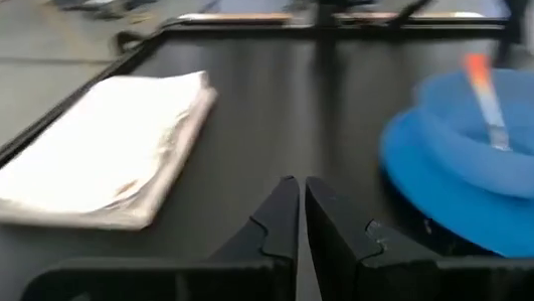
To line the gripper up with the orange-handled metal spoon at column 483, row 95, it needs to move 222 mm to the right.
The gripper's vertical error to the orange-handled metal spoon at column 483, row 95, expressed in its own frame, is 24 mm down.
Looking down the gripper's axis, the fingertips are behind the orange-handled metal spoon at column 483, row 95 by 259 mm.
